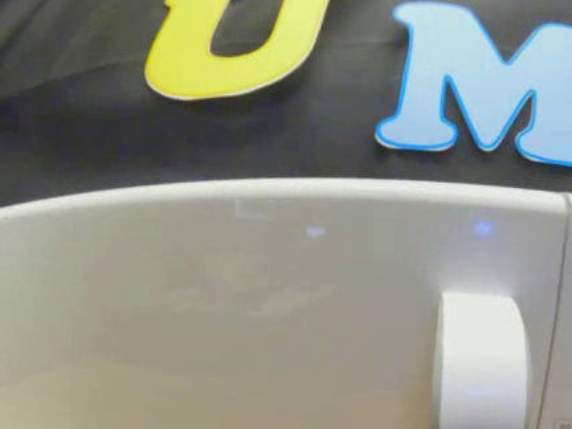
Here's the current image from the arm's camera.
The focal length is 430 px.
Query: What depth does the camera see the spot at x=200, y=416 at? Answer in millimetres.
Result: 134 mm
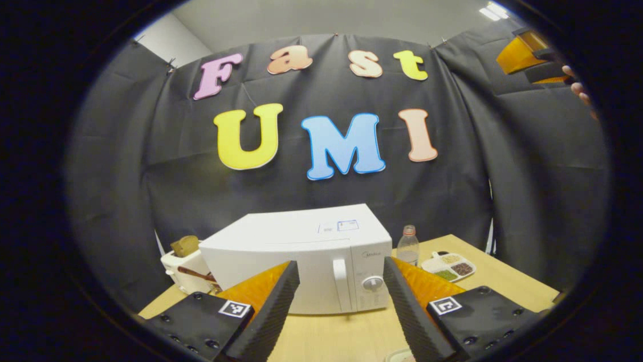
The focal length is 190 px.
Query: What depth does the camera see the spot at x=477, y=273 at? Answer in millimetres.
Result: 337 mm
